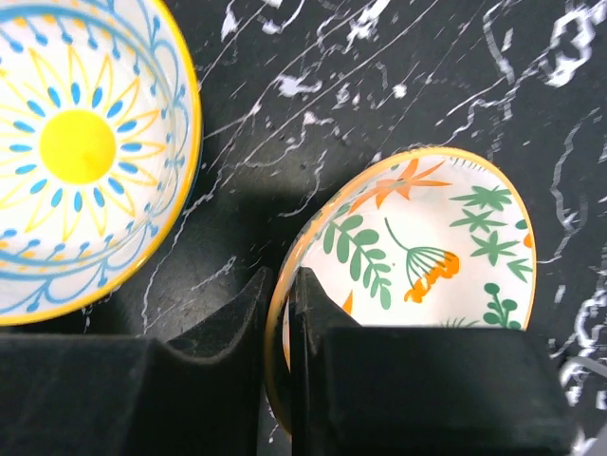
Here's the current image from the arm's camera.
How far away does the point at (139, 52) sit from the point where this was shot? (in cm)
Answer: 13 cm
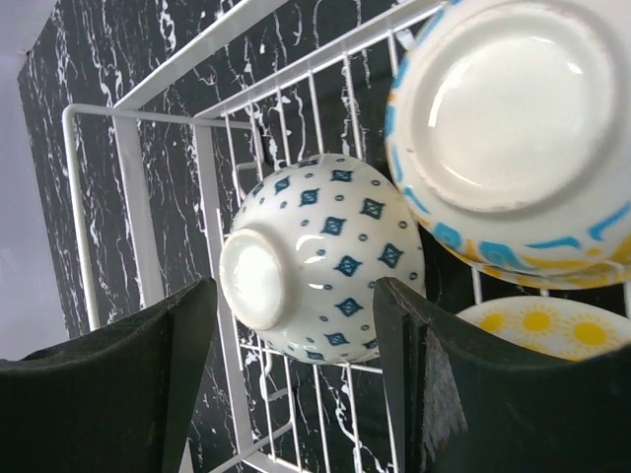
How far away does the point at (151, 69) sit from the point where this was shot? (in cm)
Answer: 41 cm
